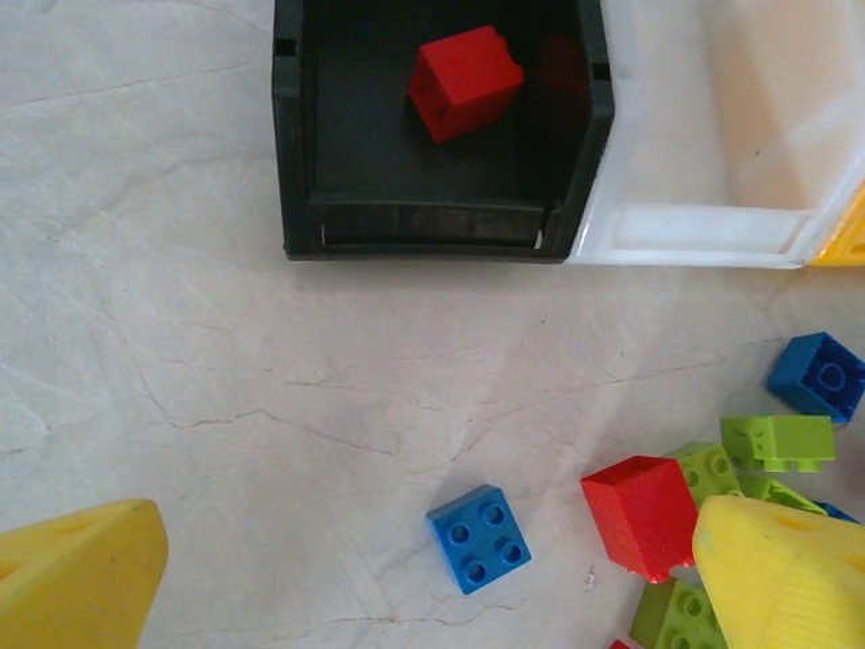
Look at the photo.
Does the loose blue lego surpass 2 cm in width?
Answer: Yes.
